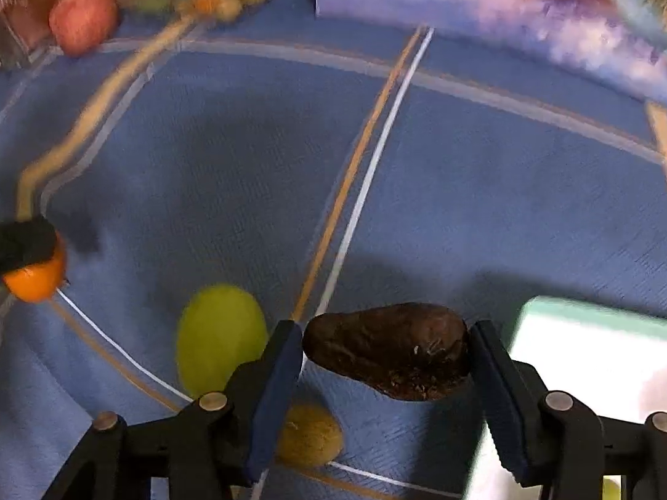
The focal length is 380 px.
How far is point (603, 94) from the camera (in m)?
0.241
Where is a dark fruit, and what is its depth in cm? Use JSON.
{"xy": [391, 359], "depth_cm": 10.8}
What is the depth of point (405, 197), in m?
0.189
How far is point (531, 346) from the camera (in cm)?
15.4
